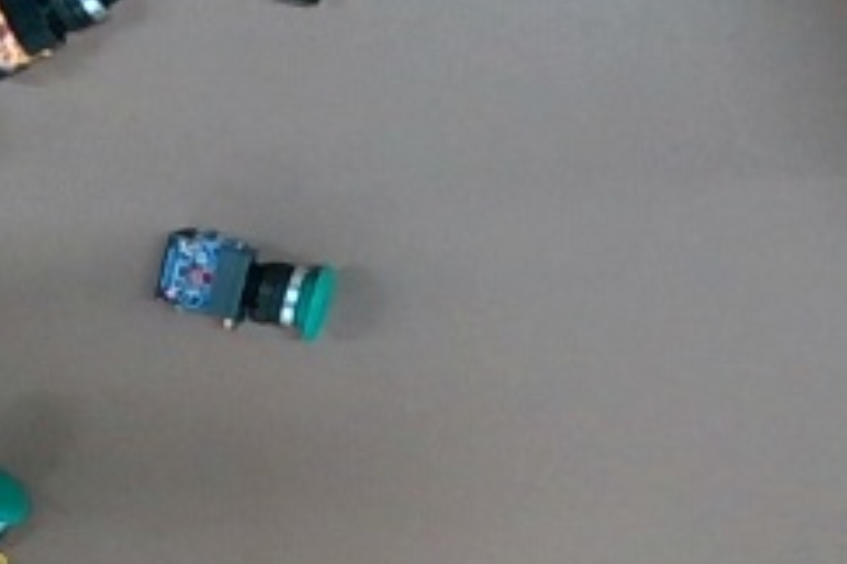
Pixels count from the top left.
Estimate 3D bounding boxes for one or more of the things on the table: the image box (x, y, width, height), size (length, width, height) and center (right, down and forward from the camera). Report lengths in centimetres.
- small black electronic component: [158, 228, 178, 112], [7.9, 4.0, 3.1], [-8.3, 0.0, 64.1] cm

